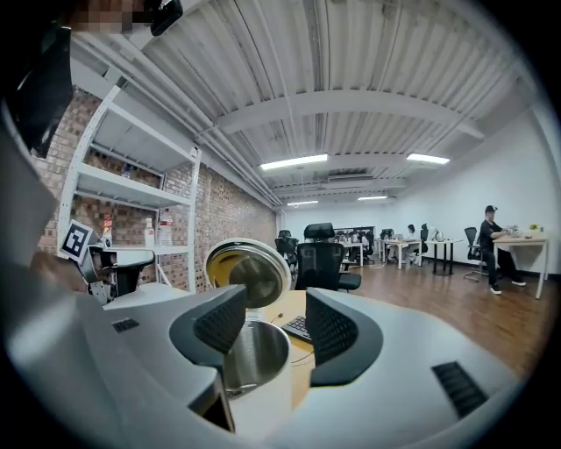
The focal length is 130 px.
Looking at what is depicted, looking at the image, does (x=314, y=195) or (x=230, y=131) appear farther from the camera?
(x=314, y=195)

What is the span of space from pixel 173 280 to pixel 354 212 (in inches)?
198.73

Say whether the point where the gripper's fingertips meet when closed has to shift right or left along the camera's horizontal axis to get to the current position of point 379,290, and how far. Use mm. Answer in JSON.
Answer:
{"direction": "right", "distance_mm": 1740}

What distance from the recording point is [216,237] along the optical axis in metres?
2.258

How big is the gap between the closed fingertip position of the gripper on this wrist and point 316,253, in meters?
1.291

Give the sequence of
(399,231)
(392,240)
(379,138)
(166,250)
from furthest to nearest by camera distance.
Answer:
(399,231), (392,240), (379,138), (166,250)

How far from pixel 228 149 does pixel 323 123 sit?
170.5 centimetres

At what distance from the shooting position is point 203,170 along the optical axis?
192.4 centimetres

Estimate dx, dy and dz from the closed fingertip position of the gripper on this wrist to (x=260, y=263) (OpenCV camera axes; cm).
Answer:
(-1.6, -0.1, 5.7)

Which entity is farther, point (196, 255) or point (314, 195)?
point (314, 195)

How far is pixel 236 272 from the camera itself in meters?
0.169

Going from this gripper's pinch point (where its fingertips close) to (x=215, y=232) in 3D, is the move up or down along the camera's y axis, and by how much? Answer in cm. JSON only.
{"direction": "down", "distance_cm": 12.4}

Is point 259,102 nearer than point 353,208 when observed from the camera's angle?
Yes

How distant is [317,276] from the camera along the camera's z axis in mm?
1245

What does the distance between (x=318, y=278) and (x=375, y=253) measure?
4.506 metres

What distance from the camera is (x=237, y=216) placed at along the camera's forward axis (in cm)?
294.9

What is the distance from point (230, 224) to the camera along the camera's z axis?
2681 millimetres

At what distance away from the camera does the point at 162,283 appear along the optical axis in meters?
1.165

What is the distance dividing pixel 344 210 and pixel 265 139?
11.530 ft

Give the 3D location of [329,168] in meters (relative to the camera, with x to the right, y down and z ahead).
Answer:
(1.202, -1.294, 2.923)

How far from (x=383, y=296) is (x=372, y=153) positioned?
296.3 cm

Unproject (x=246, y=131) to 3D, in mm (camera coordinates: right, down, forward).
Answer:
(-558, -1602, 2006)

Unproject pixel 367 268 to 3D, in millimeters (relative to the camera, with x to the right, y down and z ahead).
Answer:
(2427, 1254, 3114)

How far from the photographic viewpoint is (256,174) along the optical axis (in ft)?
9.475

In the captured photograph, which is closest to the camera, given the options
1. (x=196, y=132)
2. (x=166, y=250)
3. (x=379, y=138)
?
(x=166, y=250)

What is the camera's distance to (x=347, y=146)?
2.363 meters

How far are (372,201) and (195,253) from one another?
5273 mm
